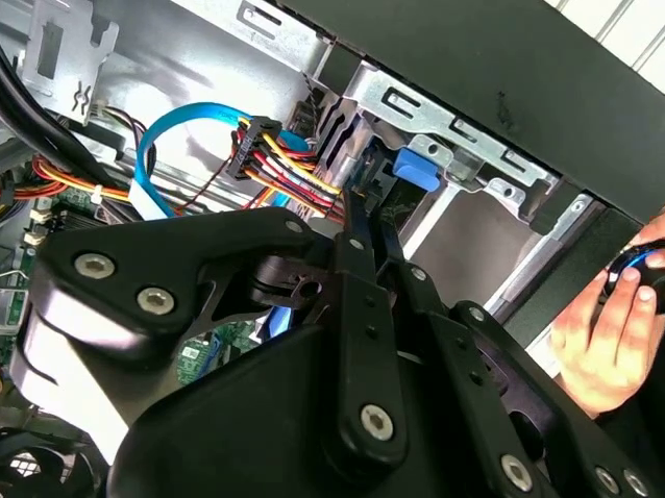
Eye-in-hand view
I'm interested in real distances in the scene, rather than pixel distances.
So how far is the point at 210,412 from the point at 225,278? ~3.9 cm.
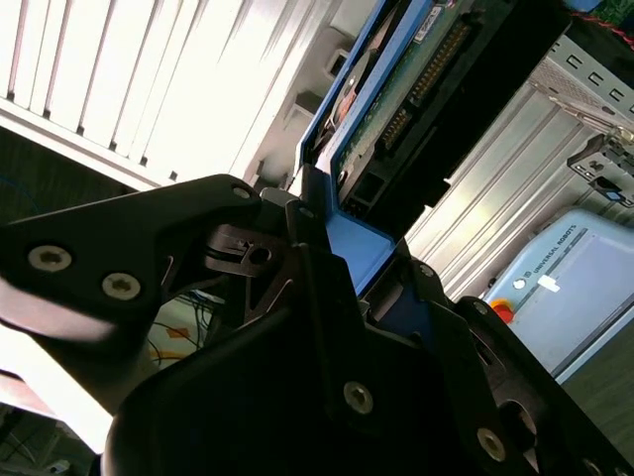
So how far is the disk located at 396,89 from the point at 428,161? ~2.7 cm.
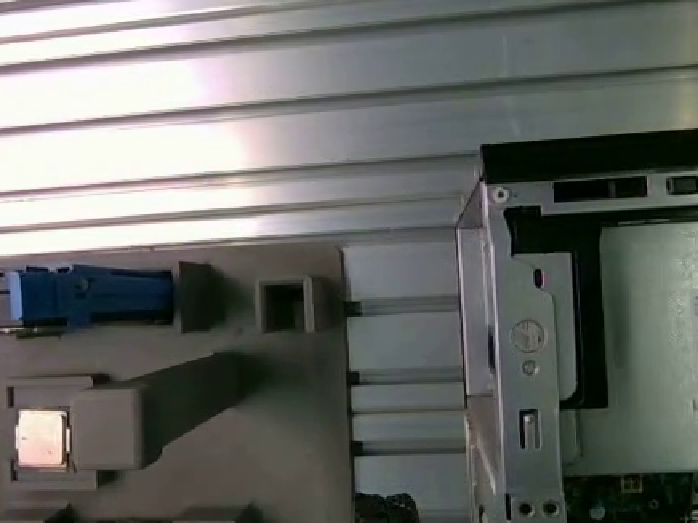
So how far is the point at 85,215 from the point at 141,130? ~6.2 cm.
